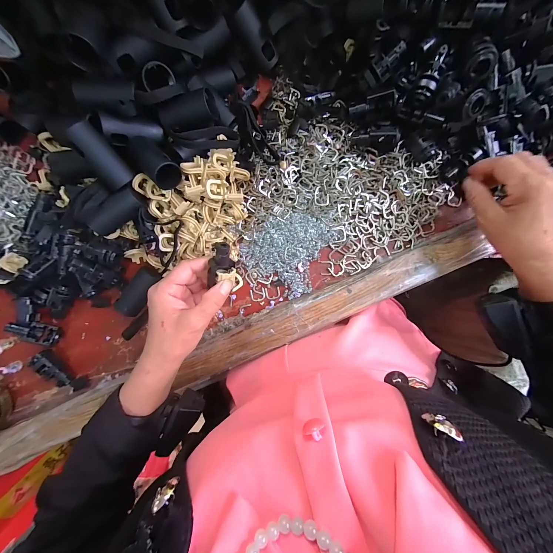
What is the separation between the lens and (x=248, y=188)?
1.021 feet

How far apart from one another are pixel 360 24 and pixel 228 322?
0.378m

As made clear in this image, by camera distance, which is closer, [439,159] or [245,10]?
[245,10]

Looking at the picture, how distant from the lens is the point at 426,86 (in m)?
0.251

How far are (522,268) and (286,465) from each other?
0.283m

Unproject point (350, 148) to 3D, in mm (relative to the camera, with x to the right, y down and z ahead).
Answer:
(96, -165, 306)

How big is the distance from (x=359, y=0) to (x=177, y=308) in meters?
0.366

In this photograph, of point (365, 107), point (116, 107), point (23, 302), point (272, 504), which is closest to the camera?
point (272, 504)

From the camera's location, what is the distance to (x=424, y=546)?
0.323 feet

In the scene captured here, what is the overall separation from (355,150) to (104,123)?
286 mm

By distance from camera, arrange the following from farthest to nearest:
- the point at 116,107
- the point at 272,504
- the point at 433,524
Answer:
the point at 116,107 → the point at 272,504 → the point at 433,524

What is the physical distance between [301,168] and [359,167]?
7.4 centimetres

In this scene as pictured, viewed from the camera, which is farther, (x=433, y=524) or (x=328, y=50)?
(x=328, y=50)

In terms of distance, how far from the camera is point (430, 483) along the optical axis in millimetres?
117

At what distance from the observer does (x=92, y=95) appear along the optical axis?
239 millimetres

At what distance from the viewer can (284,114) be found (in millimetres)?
315

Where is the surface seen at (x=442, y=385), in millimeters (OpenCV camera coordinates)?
(183, 120, 261)

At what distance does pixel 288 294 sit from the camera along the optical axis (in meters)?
0.313

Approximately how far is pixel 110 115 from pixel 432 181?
379mm

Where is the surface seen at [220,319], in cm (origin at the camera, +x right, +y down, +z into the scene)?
(-7.6, 5.8, 31.9)

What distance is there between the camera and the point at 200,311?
0.215m

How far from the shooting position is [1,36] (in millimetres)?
229

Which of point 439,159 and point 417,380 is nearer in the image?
point 417,380
